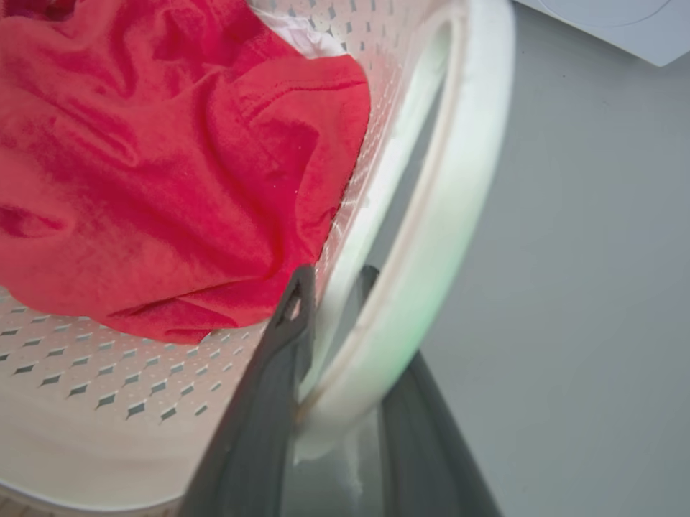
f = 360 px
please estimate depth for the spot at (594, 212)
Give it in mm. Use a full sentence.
From where the picture was taken, the spot at (594, 212) is about 409mm away.
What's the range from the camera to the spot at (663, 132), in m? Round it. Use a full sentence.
In this image, the depth of the spot at (663, 132) is roughly 0.42m.
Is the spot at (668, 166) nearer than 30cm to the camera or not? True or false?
false
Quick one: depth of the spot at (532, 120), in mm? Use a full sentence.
From the lens, the spot at (532, 120) is about 417mm away.
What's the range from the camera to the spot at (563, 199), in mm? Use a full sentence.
The spot at (563, 199) sits 409mm from the camera.
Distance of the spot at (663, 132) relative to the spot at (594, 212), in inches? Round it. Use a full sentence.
The distance of the spot at (594, 212) from the spot at (663, 132) is about 5in.
